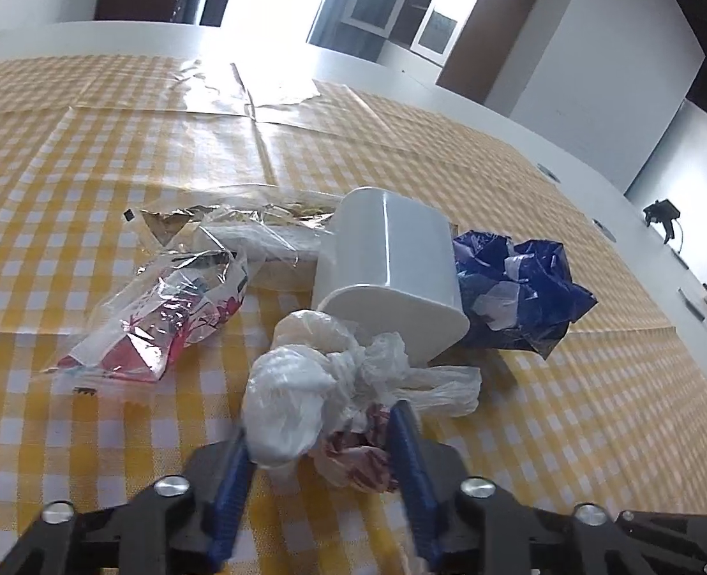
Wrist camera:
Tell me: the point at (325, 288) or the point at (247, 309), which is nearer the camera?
point at (325, 288)
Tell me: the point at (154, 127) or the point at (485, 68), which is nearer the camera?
point at (154, 127)
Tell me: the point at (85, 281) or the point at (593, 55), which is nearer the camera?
point at (85, 281)
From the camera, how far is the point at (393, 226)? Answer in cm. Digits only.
16.0
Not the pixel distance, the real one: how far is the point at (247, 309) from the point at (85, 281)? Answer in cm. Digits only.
8.5
